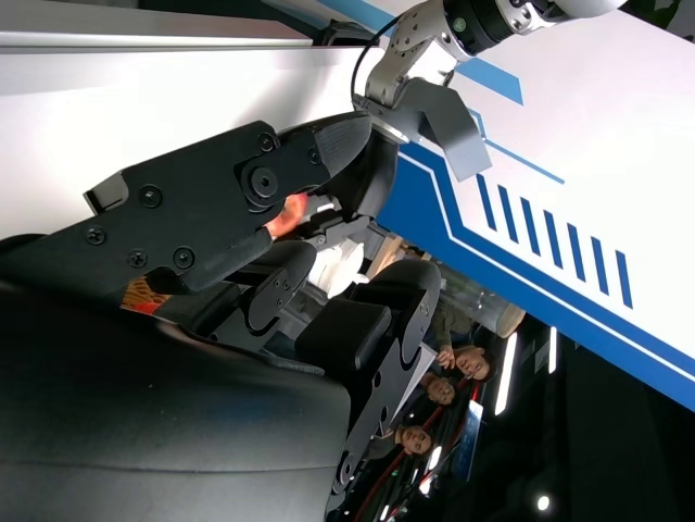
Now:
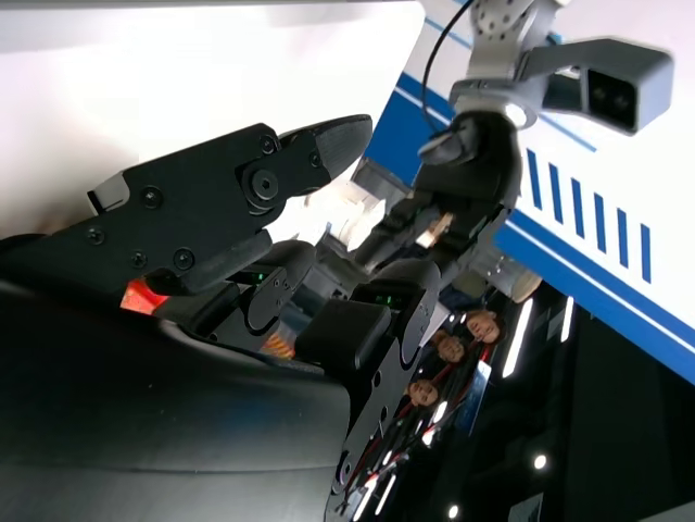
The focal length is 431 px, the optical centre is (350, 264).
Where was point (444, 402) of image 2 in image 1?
[438, 448]
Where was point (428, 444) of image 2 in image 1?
[426, 493]
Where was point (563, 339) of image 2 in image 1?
[550, 371]
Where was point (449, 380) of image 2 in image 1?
[441, 423]
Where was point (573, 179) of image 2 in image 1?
[546, 211]
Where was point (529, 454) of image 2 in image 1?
[531, 495]
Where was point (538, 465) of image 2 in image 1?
[541, 507]
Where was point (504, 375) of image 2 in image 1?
[496, 413]
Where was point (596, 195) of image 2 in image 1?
[570, 225]
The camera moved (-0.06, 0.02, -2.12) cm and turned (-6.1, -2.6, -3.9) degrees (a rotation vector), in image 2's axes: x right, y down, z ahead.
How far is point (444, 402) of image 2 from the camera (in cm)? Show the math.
Same point in image 1: (438, 448)
Lens distortion: small
Corrected for the turn = (438, 448) rotated by (6.1, 2.6, 3.9) degrees = (444, 403)
Shift in y = 403 - 402 = 1 px, too small to triangulate
Depth ~ 471.4 cm
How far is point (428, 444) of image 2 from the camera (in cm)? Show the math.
Same point in image 1: (426, 493)
Lens distortion: small
Corrected for the turn = (426, 493) rotated by (6.1, 2.6, 3.9) degrees = (428, 444)
Shift in x = 428 - 428 = 0 px, too small to triangulate
Depth ~ 466.1 cm
